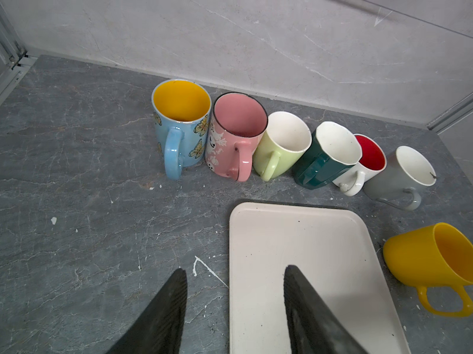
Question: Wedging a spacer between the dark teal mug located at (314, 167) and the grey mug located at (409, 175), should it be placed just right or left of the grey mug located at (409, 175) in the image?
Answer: Left.

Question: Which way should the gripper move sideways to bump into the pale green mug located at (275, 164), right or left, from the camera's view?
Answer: Right.

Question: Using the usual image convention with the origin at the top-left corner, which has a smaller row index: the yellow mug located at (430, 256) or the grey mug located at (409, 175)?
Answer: The grey mug.

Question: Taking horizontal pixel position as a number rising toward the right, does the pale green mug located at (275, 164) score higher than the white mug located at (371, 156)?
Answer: No.

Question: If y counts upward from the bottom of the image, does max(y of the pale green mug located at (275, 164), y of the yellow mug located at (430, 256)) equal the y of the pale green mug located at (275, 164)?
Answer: Yes.

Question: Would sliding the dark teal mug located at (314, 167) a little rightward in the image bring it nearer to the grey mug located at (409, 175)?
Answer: Yes.

